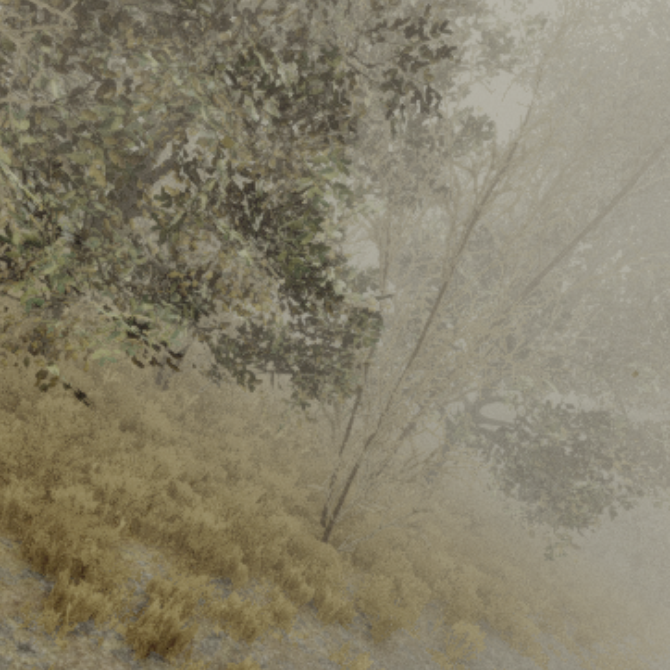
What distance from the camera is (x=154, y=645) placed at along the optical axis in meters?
4.47

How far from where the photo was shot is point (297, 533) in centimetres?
885

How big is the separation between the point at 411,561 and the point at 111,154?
8978mm

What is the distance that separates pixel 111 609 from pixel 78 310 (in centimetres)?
870

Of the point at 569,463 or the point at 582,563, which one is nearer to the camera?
the point at 569,463

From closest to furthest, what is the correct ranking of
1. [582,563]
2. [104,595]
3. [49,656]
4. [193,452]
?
[49,656], [104,595], [193,452], [582,563]

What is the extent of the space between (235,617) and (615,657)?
13522 millimetres

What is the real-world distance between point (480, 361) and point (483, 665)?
499cm

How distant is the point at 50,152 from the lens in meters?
7.57

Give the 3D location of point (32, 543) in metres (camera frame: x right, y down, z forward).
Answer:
(-2.56, 1.77, 4.65)

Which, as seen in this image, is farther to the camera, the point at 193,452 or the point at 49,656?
the point at 193,452

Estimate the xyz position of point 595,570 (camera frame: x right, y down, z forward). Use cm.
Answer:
(1221, 1125, 2701)

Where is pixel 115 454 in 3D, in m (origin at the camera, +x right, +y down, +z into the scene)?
(-3.05, 1.69, 7.89)

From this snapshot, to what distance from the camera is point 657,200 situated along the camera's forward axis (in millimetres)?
20615

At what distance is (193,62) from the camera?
21.8 feet

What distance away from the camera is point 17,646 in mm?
3848

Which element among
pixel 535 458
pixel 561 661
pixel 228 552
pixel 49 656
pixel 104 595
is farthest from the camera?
pixel 535 458

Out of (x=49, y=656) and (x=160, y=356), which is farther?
(x=160, y=356)

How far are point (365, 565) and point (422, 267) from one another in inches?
363

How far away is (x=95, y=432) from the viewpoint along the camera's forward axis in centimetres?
800

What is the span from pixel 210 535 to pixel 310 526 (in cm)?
361

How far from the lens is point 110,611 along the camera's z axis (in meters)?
4.76

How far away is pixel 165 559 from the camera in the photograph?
6.26 m
